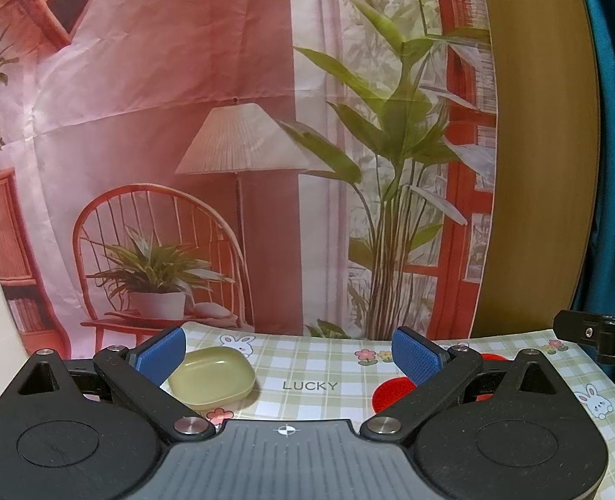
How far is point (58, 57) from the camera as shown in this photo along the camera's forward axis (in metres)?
0.424

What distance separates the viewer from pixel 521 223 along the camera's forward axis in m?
0.542

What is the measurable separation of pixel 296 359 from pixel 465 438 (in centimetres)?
55.0

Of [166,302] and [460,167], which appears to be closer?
[460,167]

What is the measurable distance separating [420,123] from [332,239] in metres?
0.259

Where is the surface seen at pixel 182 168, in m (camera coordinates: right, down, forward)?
(-0.219, -0.144, 0.534)

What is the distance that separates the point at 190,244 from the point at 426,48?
564mm

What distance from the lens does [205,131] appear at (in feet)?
1.674

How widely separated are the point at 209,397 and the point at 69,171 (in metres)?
0.512

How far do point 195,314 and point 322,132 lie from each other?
1.535ft

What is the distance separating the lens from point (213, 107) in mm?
495

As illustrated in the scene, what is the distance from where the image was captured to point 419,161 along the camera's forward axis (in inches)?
20.69

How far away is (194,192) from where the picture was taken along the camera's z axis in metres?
0.555

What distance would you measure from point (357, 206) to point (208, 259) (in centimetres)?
30.1

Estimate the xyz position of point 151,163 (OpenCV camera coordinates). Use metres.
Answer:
(-0.279, -0.157, 0.528)

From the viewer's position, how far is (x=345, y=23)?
1.448ft

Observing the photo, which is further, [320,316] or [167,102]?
[320,316]

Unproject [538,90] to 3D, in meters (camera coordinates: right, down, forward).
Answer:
(0.432, -0.289, 0.434)

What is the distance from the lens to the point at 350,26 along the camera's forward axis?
1.451 ft

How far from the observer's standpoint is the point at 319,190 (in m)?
0.555

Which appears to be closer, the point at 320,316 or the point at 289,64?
the point at 289,64
